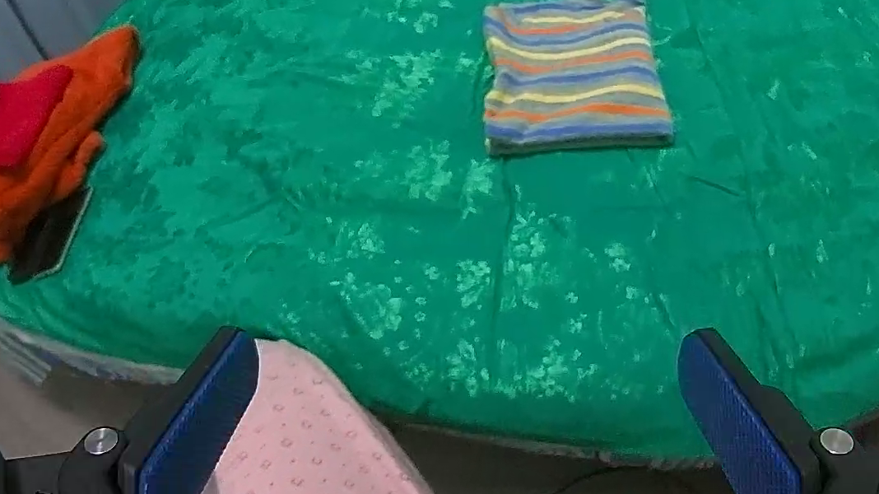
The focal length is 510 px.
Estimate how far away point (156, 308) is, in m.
0.437
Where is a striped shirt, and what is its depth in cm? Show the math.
Location: (574, 76)
Opposite edges: (493, 78), (656, 67)
Size in pixels = sqrt((656 - 493)^2 + (78 - 67)^2) = 163 px
Physical size: about 17.4 cm
Distance = focal length * physical size / size in pixels = 510 * 17.4 / 163 = 54.4 cm
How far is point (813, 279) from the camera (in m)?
0.344
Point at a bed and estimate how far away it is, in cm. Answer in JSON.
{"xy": [760, 266], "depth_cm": 36.5}
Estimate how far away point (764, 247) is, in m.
0.374
